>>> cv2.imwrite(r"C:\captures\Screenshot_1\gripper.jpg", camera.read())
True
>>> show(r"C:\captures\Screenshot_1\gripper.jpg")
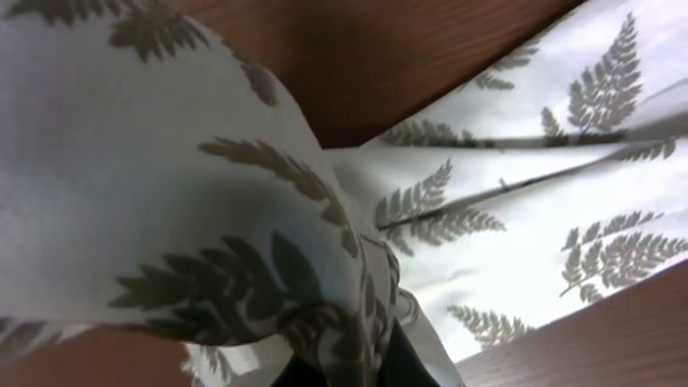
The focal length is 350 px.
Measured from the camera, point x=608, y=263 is 0.219 metres away.
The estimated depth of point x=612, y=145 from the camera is 0.216 metres.
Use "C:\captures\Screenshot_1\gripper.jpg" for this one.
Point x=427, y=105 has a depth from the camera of 0.248 metres.
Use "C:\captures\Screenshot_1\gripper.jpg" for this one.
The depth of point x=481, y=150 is 0.230 metres.
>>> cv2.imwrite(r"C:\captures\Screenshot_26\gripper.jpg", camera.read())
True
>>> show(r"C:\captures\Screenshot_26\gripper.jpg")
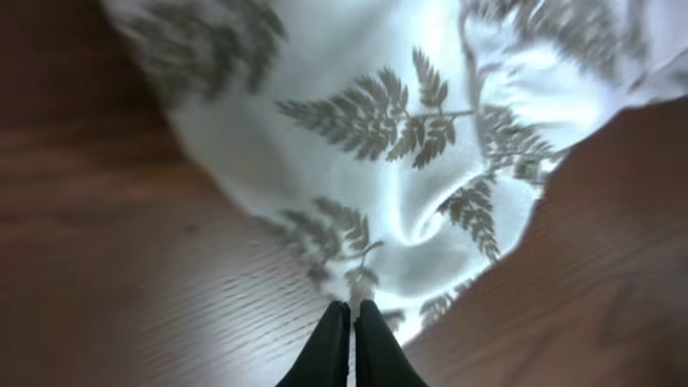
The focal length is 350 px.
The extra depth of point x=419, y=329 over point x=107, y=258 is 0.054 metres.
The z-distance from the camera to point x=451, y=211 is 0.188 metres.
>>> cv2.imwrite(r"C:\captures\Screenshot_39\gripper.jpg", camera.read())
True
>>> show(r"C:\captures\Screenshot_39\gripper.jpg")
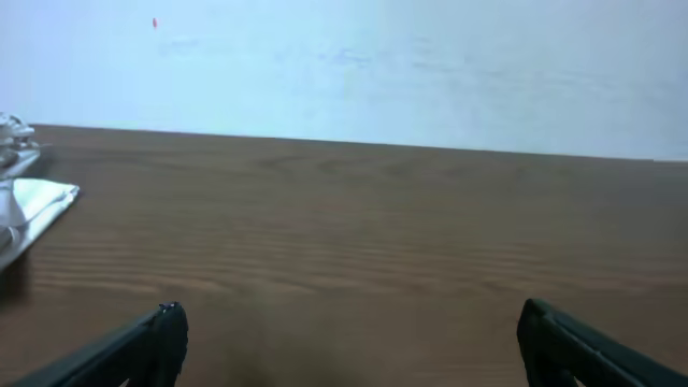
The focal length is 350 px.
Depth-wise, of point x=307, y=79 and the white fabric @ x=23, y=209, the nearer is the white fabric @ x=23, y=209.
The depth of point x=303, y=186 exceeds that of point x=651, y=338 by 0.165 metres.
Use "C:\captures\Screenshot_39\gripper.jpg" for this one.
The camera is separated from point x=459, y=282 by 0.350 metres.
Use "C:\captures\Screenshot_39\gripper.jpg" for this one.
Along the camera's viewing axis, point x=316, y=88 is 0.579 metres out.
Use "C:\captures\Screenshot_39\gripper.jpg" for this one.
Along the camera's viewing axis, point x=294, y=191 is 0.467 metres out.
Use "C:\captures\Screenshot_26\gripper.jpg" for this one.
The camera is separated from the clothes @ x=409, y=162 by 0.177 metres.
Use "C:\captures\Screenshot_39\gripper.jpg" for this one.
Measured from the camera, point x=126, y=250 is 0.337 metres away.
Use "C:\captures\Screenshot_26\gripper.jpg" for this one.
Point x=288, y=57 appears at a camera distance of 0.156 metres.
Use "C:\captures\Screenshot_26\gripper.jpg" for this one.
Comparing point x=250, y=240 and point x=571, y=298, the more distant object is point x=571, y=298.
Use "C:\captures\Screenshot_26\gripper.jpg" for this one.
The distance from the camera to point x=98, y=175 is 0.142 metres.
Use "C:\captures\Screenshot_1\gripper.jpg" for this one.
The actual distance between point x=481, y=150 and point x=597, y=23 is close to 0.103 metres.
